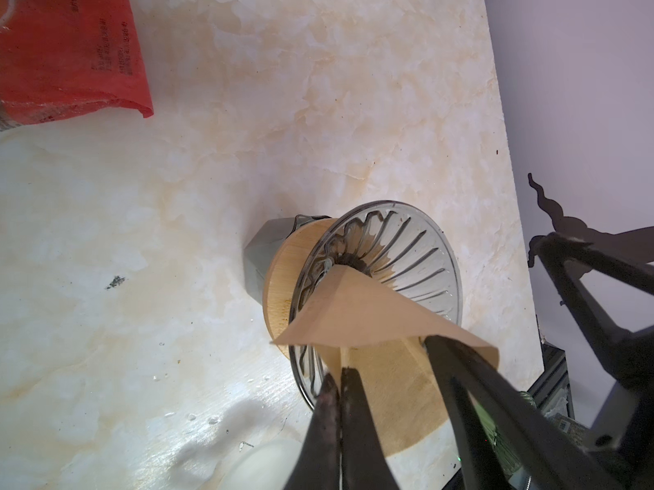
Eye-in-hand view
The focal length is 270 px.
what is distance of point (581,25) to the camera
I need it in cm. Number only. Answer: 37.9
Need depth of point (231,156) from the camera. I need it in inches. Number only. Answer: 10.1
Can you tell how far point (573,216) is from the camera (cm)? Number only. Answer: 46.8
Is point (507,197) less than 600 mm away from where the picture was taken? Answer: yes
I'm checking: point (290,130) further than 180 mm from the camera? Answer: yes
